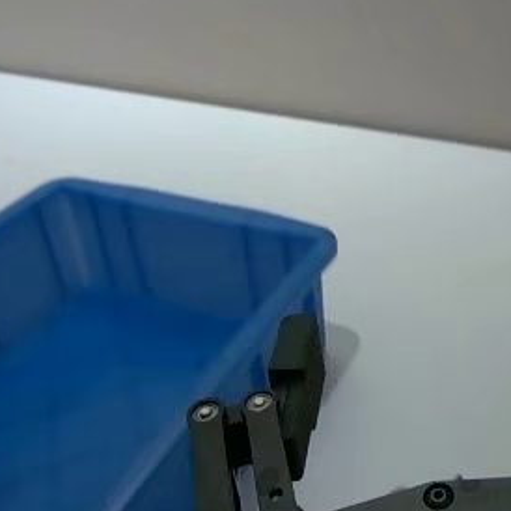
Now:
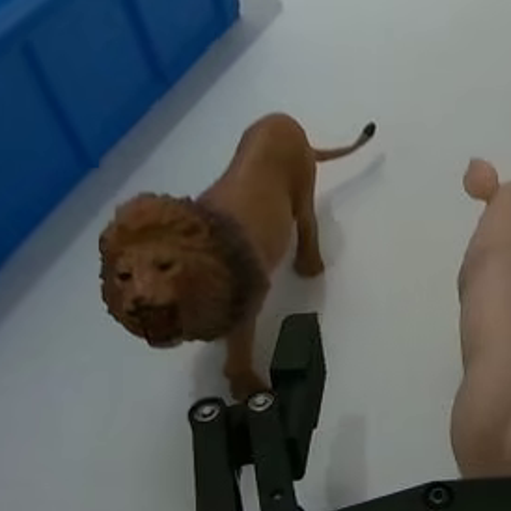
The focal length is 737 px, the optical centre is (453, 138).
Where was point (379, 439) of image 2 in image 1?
out of view
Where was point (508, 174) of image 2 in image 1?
out of view
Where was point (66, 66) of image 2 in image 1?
hidden
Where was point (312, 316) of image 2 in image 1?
out of view
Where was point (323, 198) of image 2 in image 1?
out of view
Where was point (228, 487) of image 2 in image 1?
on the gripper
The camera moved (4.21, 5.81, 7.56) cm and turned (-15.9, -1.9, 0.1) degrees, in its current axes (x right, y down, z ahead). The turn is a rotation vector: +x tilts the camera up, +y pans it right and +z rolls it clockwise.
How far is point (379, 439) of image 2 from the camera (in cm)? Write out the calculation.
In image 1: out of view, so can't triangulate
Estimated depth ≈ 19.6 cm
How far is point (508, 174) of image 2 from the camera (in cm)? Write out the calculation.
In image 1: out of view, so can't triangulate
Estimated depth ≈ 26.3 cm
